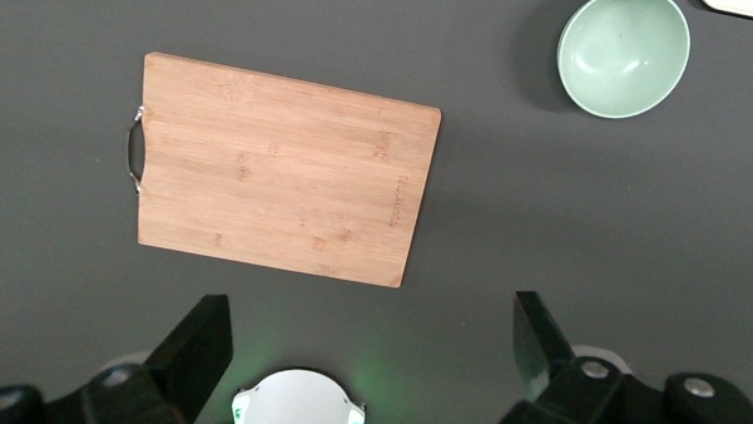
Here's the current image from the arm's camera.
Q: How far do the fingertips need to slide left or right to match up with the cutting board at pixel (271,172)? Answer in a sentence.
A: The horizontal offset in the image from the tool tip to the cutting board at pixel (271,172) is 146 mm left.
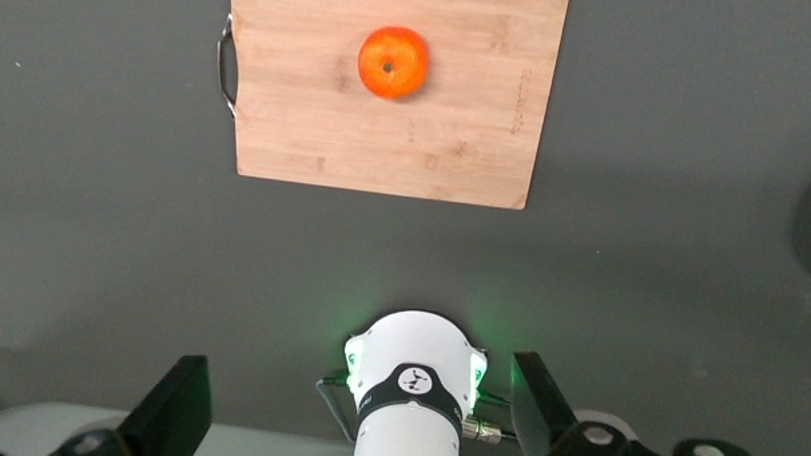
Q: How far do the fingertips need to slide left or right to match up with the orange at pixel (393,55)? Answer in a sentence.
A: The horizontal offset in the image from the tool tip to the orange at pixel (393,55) is 8 mm right.
